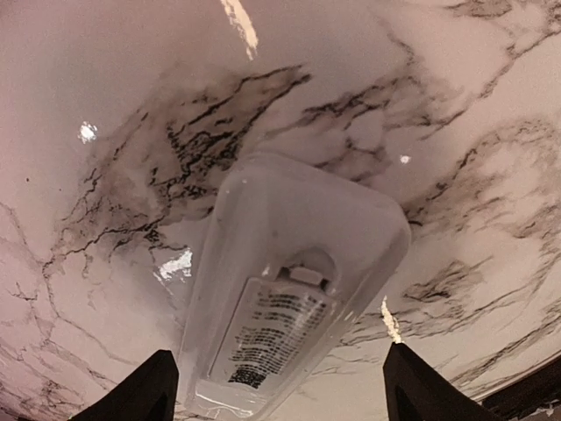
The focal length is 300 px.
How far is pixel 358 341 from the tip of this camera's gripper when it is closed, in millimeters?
38

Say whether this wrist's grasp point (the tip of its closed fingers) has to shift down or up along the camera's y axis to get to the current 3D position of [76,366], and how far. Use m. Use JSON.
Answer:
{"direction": "down", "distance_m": 0.053}

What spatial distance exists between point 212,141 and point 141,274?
5.8cm

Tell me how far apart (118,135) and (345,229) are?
65 mm

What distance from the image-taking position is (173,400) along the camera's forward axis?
0.083 m

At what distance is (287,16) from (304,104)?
0.022 metres

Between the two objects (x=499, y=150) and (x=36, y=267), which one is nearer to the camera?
(x=499, y=150)

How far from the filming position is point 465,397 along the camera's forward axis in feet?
0.179

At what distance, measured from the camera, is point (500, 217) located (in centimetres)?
8.1

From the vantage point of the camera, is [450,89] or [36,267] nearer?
[450,89]

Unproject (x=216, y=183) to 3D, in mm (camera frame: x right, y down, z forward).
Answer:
(-16, -7, 82)

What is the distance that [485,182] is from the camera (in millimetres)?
76

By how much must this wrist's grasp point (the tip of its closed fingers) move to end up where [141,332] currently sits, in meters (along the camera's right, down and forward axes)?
(-0.062, 0.005, 0.026)

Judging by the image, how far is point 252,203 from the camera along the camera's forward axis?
0.065 metres

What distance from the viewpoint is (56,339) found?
13.8 centimetres

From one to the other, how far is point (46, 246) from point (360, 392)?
16.5cm

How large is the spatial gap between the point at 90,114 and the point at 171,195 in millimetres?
34

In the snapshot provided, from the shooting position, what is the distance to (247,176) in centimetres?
6.4

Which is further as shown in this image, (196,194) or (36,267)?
(36,267)

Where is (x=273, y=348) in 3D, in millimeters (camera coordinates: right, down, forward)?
(0, 41, 82)

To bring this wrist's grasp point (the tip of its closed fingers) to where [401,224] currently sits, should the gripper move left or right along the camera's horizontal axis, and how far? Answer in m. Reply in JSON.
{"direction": "right", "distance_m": 0.028}

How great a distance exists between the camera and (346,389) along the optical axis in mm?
134

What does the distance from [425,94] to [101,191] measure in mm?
97

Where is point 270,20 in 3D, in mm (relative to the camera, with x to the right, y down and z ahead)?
(-1, -43, 60)

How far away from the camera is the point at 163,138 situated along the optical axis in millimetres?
76
